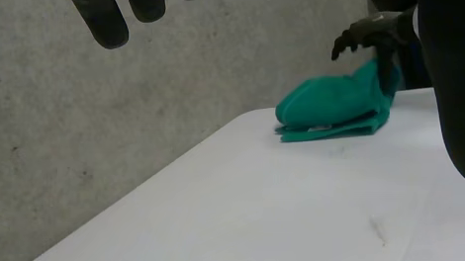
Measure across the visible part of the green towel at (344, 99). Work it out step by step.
Physical size: about 21.1 cm
Endpoints: (277, 106), (394, 95)
Size in pixels = sqrt((394 - 277)^2 + (106 - 95)^2) = 118 px
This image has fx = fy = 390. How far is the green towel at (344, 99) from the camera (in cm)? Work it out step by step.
Depth = focal length * physical size / size in pixels = 390 * 21.1 / 118 = 69.7 cm
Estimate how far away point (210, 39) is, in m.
0.928
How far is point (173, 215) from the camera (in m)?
0.583
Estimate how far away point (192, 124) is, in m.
0.874
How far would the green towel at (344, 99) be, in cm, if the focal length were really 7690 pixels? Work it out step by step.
Depth = focal length * physical size / size in pixels = 7690 * 21.1 / 118 = 1375.1 cm
